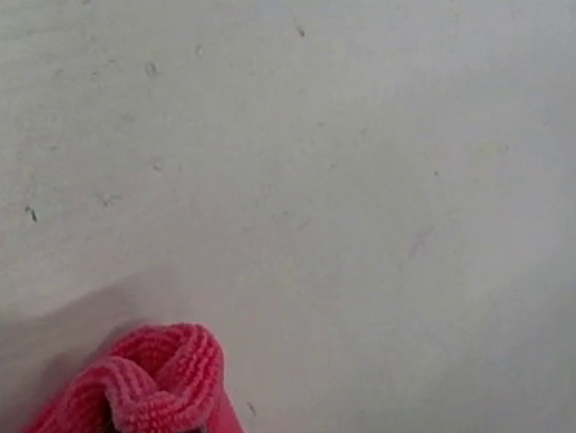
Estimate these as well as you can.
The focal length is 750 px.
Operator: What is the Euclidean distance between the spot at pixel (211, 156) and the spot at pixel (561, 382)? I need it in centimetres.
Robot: approximately 18.0 cm
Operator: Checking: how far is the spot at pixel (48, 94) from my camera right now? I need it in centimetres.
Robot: approximately 14.4 cm
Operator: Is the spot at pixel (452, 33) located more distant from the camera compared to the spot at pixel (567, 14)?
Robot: no
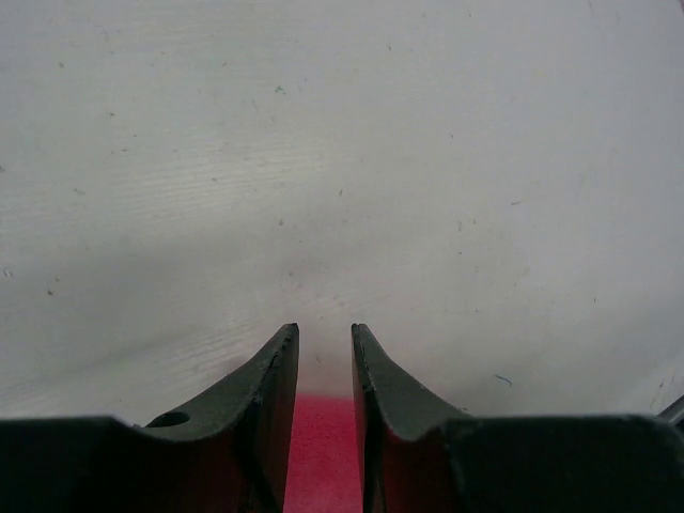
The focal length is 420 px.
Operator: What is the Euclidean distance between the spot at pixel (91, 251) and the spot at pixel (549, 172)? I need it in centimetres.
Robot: approximately 34.5 cm
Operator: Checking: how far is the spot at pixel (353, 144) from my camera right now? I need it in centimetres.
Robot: approximately 26.6 cm
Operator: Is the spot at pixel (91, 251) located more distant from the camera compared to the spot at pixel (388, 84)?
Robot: no
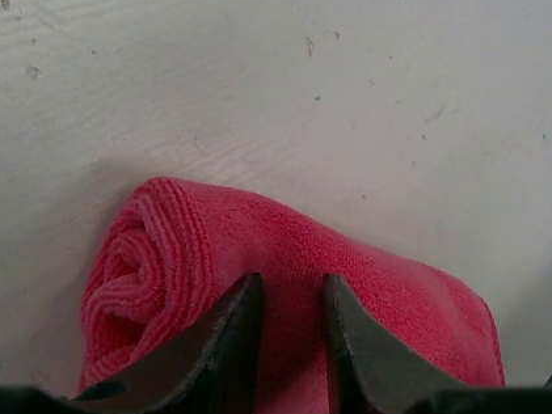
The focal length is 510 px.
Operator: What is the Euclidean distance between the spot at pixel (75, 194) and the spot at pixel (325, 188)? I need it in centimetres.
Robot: approximately 9.5 cm
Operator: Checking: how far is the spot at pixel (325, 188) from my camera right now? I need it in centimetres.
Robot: approximately 20.8 cm
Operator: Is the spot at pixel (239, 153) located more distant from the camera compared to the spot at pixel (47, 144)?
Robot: yes
